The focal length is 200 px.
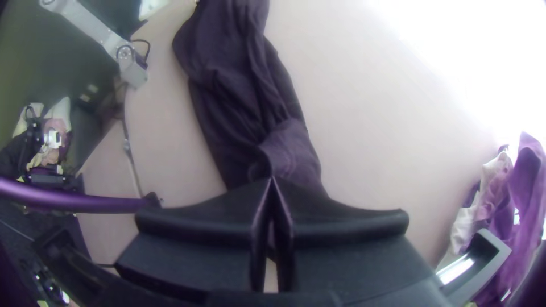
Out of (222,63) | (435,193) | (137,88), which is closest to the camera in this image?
(435,193)

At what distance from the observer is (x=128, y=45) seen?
348mm

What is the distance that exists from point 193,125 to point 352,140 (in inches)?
11.20

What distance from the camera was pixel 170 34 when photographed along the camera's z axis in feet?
1.491

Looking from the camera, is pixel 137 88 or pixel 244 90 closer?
pixel 244 90

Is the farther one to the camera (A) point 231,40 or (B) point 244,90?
(A) point 231,40

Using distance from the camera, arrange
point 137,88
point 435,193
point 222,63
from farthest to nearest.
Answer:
point 137,88
point 222,63
point 435,193

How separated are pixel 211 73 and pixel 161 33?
33.3cm

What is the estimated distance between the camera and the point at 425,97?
0.289 metres

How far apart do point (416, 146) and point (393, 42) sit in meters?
0.229

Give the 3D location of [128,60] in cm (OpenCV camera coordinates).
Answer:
(-35.3, -17.0, 35.7)

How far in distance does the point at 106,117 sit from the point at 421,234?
0.793 m

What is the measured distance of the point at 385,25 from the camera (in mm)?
350

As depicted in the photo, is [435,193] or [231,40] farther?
[231,40]

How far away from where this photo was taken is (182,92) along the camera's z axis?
377mm

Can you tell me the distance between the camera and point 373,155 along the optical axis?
28.0cm

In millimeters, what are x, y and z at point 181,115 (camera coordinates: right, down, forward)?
(-185, -31, 360)

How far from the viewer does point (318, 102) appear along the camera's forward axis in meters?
0.322

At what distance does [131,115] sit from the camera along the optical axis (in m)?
0.392

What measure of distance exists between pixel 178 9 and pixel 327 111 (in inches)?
22.35

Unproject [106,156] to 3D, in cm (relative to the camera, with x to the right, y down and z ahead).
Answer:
(-44.6, 7.0, 37.7)

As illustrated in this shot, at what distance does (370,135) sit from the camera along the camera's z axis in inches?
11.42

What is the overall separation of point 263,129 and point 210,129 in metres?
0.092
